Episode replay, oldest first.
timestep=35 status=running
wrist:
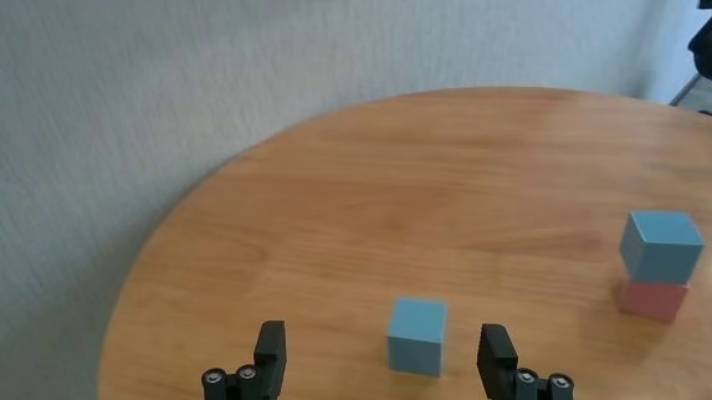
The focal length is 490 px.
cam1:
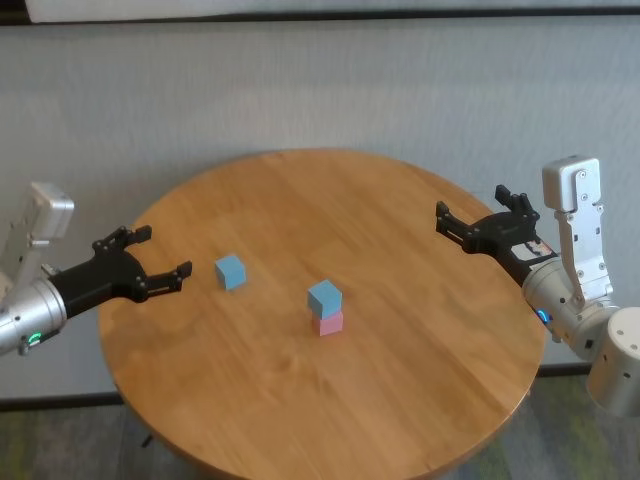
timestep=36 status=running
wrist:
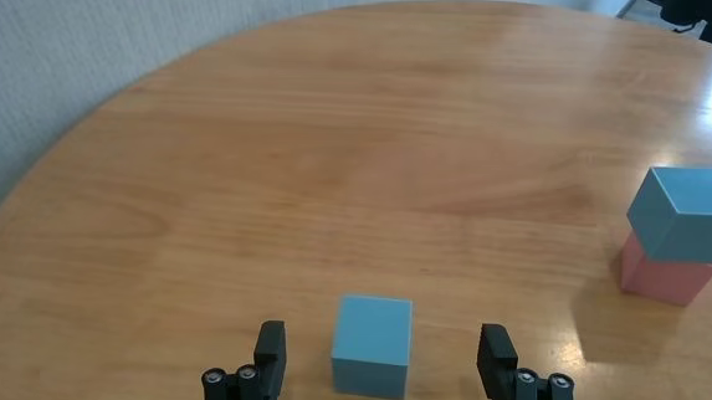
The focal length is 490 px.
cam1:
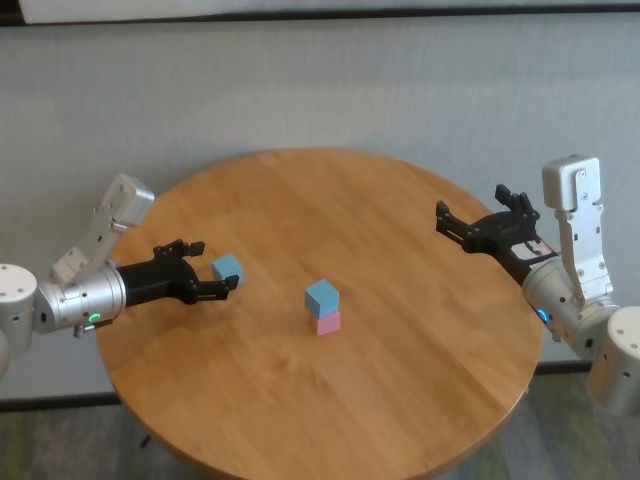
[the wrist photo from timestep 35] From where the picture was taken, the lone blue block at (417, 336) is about 0.263 metres away.
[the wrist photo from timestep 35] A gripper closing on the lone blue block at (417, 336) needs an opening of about 0.031 metres.
